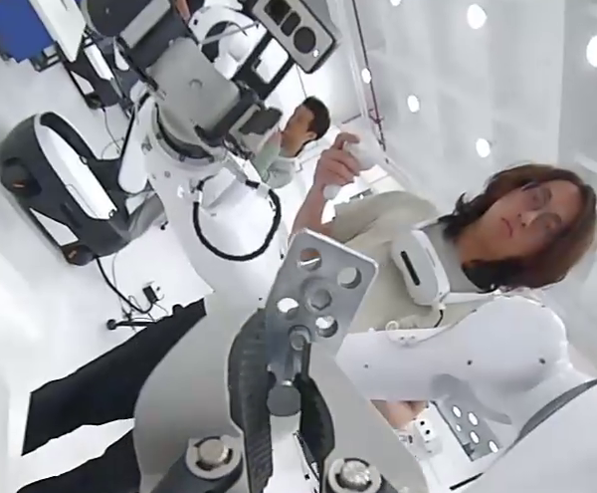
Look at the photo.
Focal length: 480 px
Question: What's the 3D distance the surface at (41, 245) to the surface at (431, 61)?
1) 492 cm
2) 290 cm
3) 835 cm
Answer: 1)

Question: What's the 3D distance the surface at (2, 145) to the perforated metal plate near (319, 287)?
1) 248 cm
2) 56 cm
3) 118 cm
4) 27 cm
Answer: 1)

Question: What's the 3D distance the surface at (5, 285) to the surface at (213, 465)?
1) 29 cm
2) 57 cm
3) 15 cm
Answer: 2)

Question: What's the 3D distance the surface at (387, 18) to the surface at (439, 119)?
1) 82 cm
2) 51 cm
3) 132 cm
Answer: 3)

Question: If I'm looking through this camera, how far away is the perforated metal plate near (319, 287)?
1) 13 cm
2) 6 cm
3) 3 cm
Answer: 1)

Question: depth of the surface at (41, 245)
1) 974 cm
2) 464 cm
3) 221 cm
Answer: 3)

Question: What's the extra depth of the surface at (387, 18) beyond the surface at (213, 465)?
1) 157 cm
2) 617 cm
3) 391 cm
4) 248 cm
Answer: 2)

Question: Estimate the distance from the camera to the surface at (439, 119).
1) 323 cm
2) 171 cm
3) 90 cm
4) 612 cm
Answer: 4)

